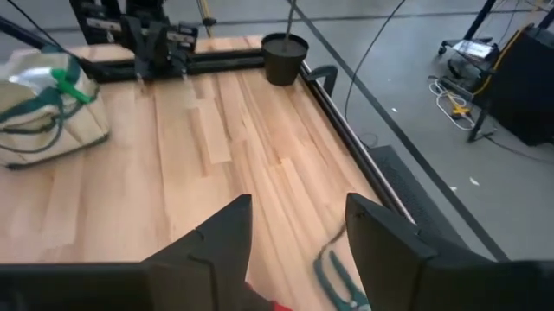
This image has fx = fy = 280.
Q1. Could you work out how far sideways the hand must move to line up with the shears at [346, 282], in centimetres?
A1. right: 10.1 cm

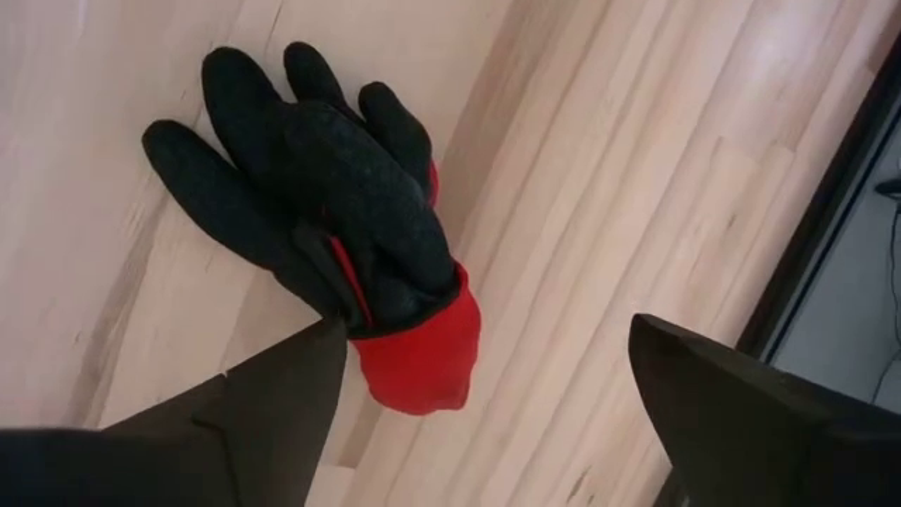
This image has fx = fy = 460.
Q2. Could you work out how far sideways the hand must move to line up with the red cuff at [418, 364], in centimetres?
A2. left: 2.3 cm

